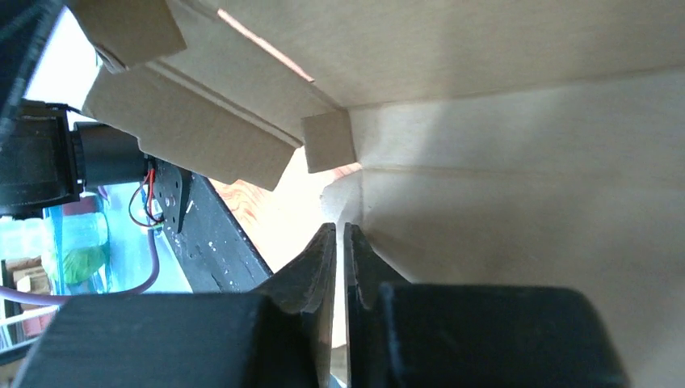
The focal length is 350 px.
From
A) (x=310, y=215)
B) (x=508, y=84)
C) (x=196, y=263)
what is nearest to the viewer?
(x=508, y=84)

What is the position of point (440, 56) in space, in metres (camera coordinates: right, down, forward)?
(0.027, -0.036, 0.093)

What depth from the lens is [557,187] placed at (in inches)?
3.66

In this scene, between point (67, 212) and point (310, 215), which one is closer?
point (310, 215)

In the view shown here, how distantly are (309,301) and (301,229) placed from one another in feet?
0.382

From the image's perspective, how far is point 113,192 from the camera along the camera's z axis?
1.912 feet

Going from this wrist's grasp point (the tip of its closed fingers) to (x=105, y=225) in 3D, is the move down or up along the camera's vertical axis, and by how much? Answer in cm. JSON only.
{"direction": "down", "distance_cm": 4.8}

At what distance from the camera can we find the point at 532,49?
80 millimetres

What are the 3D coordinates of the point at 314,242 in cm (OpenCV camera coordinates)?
(-0.8, 1.7, 12.0)

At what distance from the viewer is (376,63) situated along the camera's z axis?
0.347ft

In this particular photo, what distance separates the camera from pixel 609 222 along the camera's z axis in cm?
8.6

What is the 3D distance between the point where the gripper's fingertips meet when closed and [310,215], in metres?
0.032

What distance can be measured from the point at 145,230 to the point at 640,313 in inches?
17.43

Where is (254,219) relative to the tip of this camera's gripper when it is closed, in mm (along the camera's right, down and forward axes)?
(-50, 0, 78)

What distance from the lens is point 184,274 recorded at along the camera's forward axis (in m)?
0.338

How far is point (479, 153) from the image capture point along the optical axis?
10.7 centimetres

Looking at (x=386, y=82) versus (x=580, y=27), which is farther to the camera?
(x=386, y=82)

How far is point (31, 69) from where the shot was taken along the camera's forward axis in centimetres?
7.6

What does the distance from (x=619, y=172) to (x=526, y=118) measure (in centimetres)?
2.6

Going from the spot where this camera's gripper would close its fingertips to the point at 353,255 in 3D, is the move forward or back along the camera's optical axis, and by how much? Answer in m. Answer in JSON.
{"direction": "back", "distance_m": 0.043}

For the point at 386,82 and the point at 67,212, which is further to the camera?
the point at 67,212

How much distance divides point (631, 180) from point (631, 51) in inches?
1.16

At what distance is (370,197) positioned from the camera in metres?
0.143

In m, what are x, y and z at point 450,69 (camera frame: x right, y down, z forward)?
(0.031, -0.034, 0.097)

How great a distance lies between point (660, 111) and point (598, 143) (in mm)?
13

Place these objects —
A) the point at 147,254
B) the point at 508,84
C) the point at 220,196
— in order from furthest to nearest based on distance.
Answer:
the point at 147,254
the point at 220,196
the point at 508,84

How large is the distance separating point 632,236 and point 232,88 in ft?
0.410
